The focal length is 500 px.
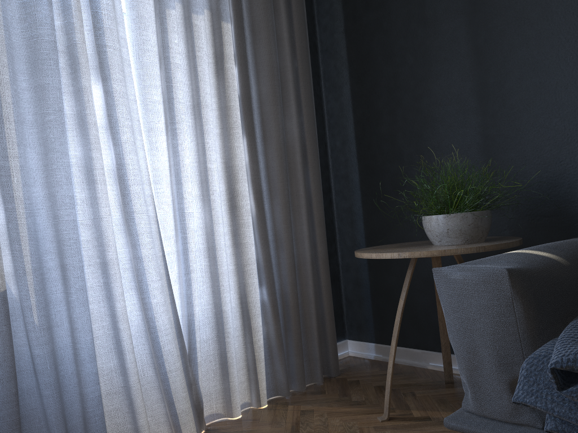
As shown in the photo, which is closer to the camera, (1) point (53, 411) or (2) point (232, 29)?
(1) point (53, 411)

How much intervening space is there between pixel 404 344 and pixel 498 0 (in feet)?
5.15

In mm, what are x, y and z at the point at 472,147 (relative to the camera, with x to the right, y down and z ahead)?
(776, -324, 2120)

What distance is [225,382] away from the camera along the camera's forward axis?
1.95 meters

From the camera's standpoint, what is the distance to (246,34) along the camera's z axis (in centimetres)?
212

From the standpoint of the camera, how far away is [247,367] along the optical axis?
2046 millimetres

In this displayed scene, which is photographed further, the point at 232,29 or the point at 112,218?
the point at 232,29

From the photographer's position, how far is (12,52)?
1.52 meters

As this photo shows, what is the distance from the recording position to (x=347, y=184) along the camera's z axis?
8.66 ft

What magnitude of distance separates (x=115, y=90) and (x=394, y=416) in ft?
4.95

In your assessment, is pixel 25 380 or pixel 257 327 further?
pixel 257 327

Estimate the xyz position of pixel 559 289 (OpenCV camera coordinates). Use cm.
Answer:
(66, 16, 123)

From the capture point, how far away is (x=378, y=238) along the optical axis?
8.26 ft

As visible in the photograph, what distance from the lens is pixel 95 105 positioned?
5.55ft

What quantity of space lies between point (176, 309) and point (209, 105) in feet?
2.63

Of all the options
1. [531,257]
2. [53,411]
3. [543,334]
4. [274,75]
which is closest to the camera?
[543,334]

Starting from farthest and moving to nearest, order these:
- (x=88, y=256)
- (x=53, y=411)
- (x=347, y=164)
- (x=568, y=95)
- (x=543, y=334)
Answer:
(x=347, y=164) → (x=568, y=95) → (x=88, y=256) → (x=53, y=411) → (x=543, y=334)

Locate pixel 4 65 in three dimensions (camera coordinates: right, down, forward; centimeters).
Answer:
(-84, -47, 147)

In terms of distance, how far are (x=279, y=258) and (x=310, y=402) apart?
62cm

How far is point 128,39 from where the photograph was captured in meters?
1.81

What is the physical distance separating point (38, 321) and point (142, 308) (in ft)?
1.09

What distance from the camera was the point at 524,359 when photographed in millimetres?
1140

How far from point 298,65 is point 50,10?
110 centimetres
